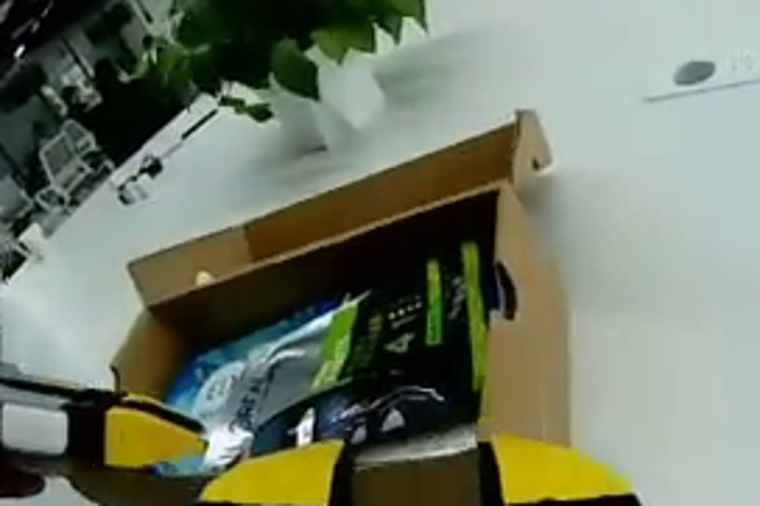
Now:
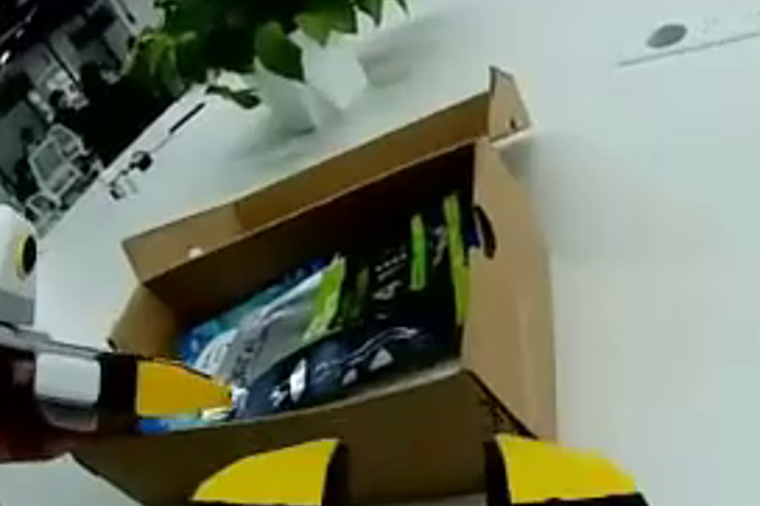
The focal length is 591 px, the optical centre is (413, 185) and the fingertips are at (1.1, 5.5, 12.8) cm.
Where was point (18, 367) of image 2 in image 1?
out of view
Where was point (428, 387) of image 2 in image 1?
[443, 458]
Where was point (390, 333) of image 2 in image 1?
[403, 392]
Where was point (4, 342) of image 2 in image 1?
out of view
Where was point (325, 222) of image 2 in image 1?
[338, 257]
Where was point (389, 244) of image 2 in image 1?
[404, 291]
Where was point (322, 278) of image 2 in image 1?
[333, 319]
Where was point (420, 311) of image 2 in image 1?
[435, 370]
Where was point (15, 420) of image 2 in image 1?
out of view
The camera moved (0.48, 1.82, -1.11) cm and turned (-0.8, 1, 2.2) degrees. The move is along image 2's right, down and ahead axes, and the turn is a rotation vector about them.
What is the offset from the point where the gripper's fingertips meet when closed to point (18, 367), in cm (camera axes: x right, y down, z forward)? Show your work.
Match in image 1: out of view, so can't triangulate
Depth ≈ 23.1 cm
Right of the camera ≈ -19.3 cm
Down from the camera ≈ 8.9 cm
Offset = (right, down, depth) − fingertips = (-19.3, 8.9, 23.1) − (1.1, 5.5, 12.8) = (-20.4, 3.4, 10.3) cm
If I closed now, would that point be between the fingertips? no
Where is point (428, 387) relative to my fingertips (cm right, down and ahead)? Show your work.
Match in image 1: (443, 458)
Lens distortion: too large to triangulate
Depth ≈ 20.0 cm
Right of the camera ≈ 0.5 cm
Down from the camera ≈ 7.2 cm
Offset = (right, down, depth) − fingertips = (0.5, 7.2, 20.0) − (1.1, 5.5, 12.8) = (-0.6, 1.7, 7.2) cm
If I closed now, would that point be between the fingertips? no
